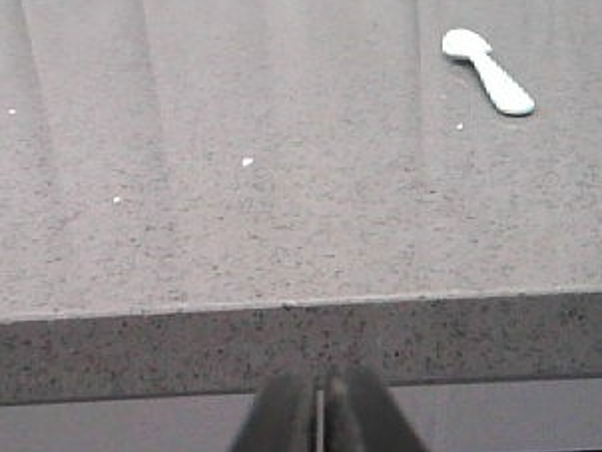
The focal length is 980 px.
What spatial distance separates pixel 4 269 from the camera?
0.436 meters

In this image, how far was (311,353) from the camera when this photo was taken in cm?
40.5

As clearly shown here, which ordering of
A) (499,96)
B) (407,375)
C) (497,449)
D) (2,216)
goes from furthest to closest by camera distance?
(499,96) > (2,216) > (497,449) > (407,375)

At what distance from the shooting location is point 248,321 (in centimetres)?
39.8

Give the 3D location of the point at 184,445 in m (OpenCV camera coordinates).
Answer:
(-0.050, 0.094, 0.434)

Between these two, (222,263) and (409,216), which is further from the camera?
(409,216)

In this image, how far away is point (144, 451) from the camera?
0.435 m

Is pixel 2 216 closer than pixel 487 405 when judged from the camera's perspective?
No

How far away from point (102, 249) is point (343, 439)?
0.357 m

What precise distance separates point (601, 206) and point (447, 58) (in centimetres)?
26.7

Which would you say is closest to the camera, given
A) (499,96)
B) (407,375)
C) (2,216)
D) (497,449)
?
(407,375)

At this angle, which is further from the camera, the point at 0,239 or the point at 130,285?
the point at 0,239

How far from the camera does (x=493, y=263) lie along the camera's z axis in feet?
1.357

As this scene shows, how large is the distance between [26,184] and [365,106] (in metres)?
0.208

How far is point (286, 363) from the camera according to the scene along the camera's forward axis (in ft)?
1.336

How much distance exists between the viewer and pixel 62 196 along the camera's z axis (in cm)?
50.9

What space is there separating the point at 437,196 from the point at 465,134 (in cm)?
8.8

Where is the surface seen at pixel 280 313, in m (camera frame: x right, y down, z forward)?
(-0.008, 0.035, 0.396)

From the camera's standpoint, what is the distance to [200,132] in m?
0.587

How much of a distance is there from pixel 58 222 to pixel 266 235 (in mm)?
104

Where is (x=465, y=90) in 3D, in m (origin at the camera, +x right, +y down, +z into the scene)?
(0.104, -0.086, 0.628)

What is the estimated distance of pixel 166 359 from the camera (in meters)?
0.406

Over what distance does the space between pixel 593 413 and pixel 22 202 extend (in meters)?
0.289
